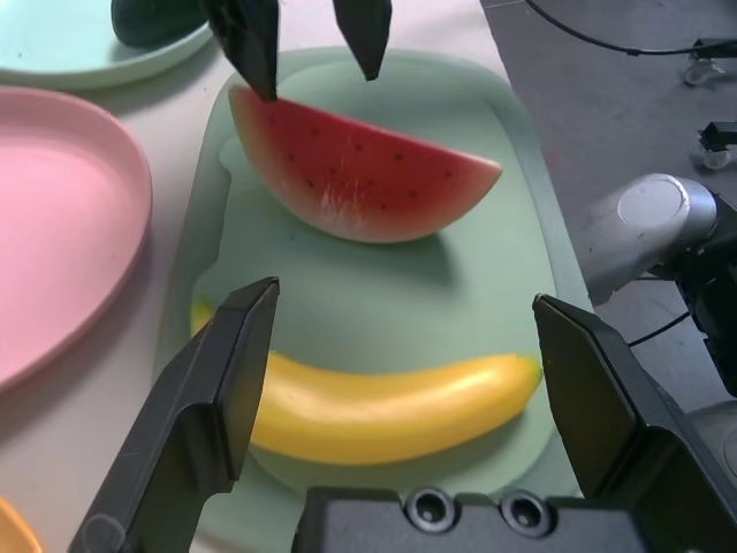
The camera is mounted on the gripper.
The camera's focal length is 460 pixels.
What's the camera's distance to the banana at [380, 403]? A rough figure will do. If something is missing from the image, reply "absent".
0.18 metres.
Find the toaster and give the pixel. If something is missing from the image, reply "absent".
absent
